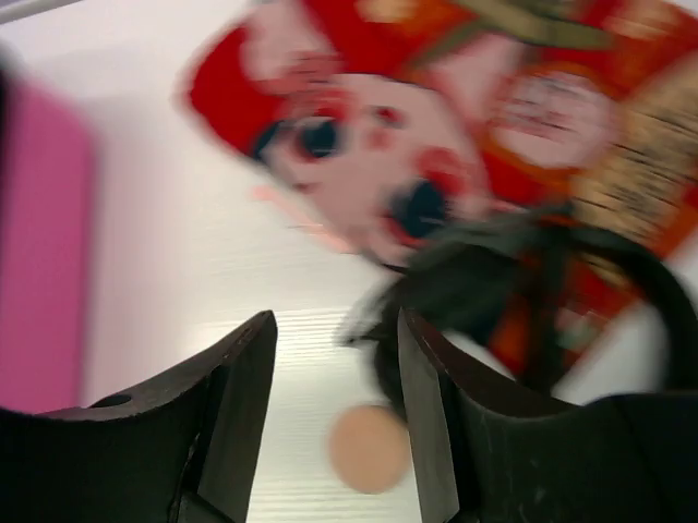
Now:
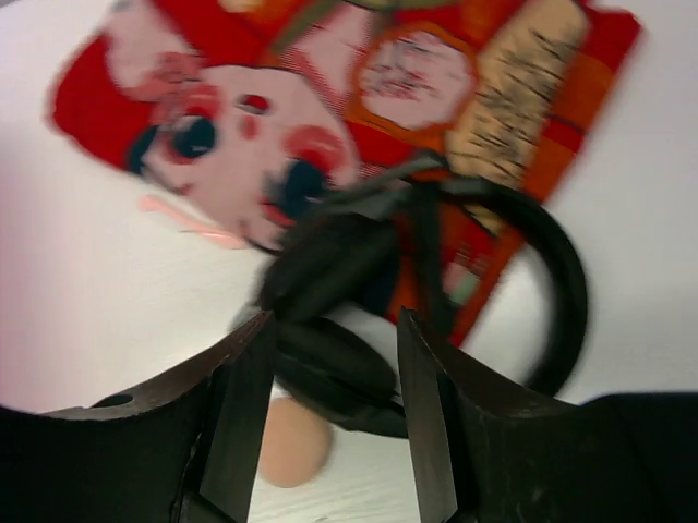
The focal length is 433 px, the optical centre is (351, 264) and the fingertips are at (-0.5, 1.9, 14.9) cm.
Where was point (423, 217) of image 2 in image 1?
[547, 260]
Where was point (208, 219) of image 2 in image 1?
[322, 220]
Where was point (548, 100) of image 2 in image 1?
[693, 164]
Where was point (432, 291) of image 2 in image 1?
[542, 334]
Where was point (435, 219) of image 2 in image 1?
[559, 264]
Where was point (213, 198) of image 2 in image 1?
[332, 201]
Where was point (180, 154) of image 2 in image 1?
[307, 151]
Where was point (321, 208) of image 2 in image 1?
[449, 234]
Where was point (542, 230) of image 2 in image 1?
[666, 292]
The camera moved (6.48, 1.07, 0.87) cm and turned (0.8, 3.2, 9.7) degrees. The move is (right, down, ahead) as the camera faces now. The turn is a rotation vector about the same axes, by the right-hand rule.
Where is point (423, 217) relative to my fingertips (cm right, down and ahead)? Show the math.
In image 1: (547, 260)
Lens distortion: small
With the camera's turn undone = (547, 260) rotated by (-0.8, -3.2, -9.7) degrees = (516, 236)
Disparity in x = 516 - 423 = 93 px
Pixels from centre = 516 - 351 = 165 px
Depth = (focal length × move right - pixels from centre × move ahead) / disparity = (433 × 6.48 - 165 × 0.87) / 93 = (2805.84 - 143.55) / 93 = 2662.29 / 93 = 28.6 cm
Right of the camera = (x - centre x) × depth / focal length = (423 - 351) × 28.6 / 433 = 4.8 cm
Down from the camera = (y - centre y) × depth / focal length = (217 - 264) × 28.6 / 433 = -3.1 cm
From the fingertips = (right, down, depth) - fingertips = (4.8, -3.1, 28.6) - (-0.5, 1.9, 14.9) = (5.3, -5.0, 13.7) cm
If I closed now, would that point be between the fingertips? no
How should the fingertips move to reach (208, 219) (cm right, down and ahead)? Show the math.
In image 1: (322, 220)
Lens distortion: small
With the camera's turn undone = (322, 220) rotated by (-0.8, -3.2, -9.7) degrees = (291, 233)
Disparity in x = 291 - 208 = 83 px
Pixels from centre = 291 - 351 = -60 px
Depth = (focal length × move right - pixels from centre × move ahead) / disparity = (433 × 6.48 - (-60) × 0.87) / 83 = (2805.84 - (-52.2)) / 83 = 2858.04 / 83 = 34.4 cm
Right of the camera = (x - centre x) × depth / focal length = (208 - 351) × 34.4 / 433 = -11.4 cm
Down from the camera = (y - centre y) × depth / focal length = (219 - 264) × 34.4 / 433 = -3.6 cm
From the fingertips = (right, down, depth) - fingertips = (-11.4, -3.6, 34.4) - (-0.5, 1.9, 14.9) = (-10.9, -5.5, 19.5) cm
If I closed now, would that point be between the fingertips? no
